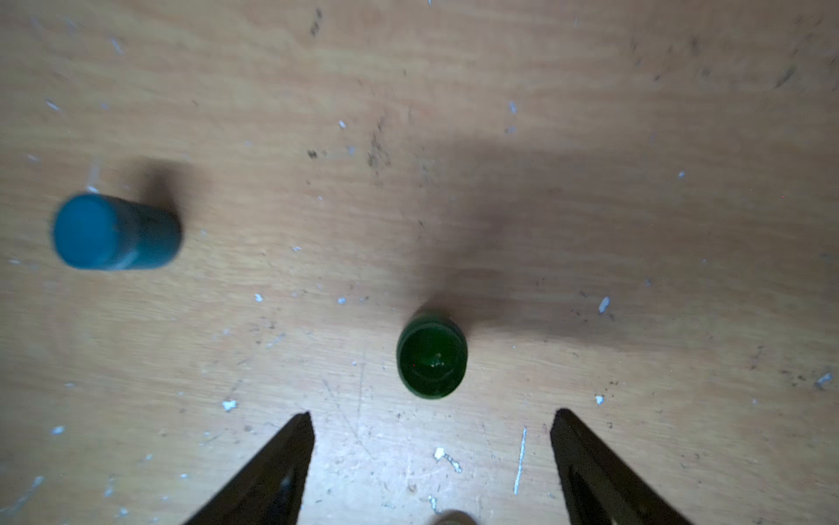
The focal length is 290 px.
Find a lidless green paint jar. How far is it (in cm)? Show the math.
Location: (432, 340)
Opposite edges: (396, 355), (466, 355)
Span in pixels = 466 - 396 = 70 px
Real span ≈ 3.0 cm
Distance = focal length × real span / span in pixels = 290 × 3.0 / 70 = 12.4 cm
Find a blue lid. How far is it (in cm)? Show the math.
Location: (85, 232)
Opposite edges: (86, 194), (86, 268)
Span in pixels = 268 - 194 = 74 px
Real span ≈ 3.1 cm
Distance = focal length × real span / span in pixels = 290 × 3.1 / 74 = 12.1 cm
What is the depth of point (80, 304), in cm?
16.8
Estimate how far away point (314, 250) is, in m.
0.16
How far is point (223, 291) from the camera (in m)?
0.16
